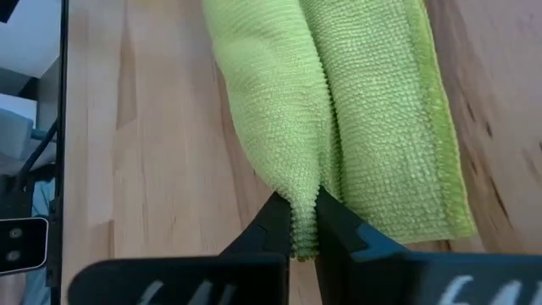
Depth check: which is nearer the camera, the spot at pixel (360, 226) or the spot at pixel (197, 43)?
spot at pixel (360, 226)
